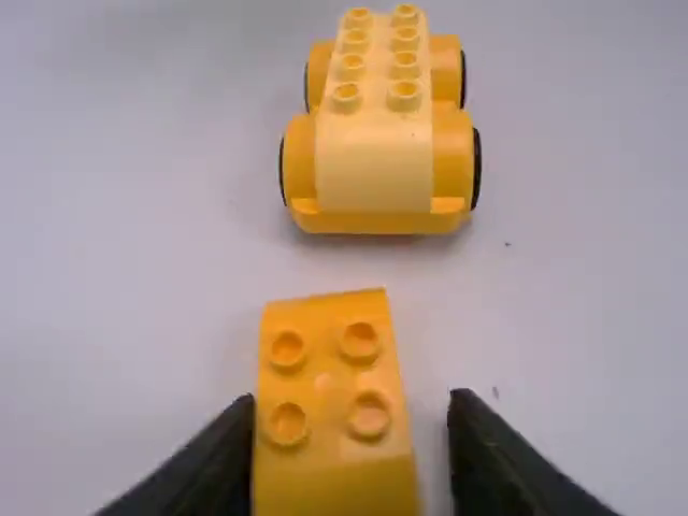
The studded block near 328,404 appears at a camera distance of 0.09 metres.
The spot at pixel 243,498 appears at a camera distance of 0.08 metres.
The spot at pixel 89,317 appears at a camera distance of 0.13 metres.
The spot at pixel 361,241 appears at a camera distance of 0.14 metres.
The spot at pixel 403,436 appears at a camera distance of 0.08 metres.
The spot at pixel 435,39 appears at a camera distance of 0.15 metres.
